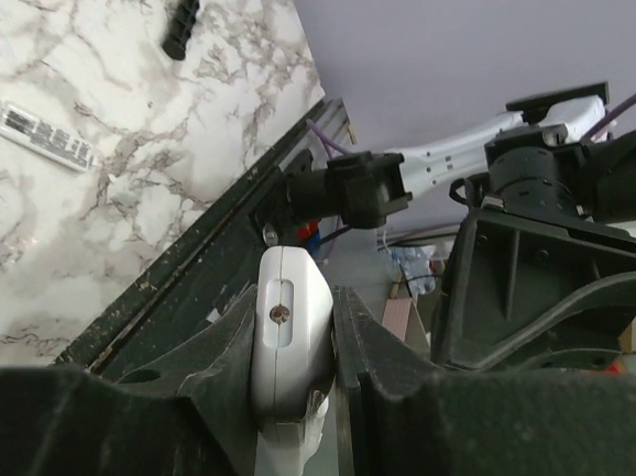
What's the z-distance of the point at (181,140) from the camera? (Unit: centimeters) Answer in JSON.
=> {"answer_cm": 39.9}
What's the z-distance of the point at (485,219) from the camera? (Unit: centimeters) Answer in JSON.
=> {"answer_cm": 21.3}
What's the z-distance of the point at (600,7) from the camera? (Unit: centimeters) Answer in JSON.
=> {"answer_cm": 59.1}
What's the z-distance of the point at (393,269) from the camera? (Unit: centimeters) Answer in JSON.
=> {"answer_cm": 96.0}
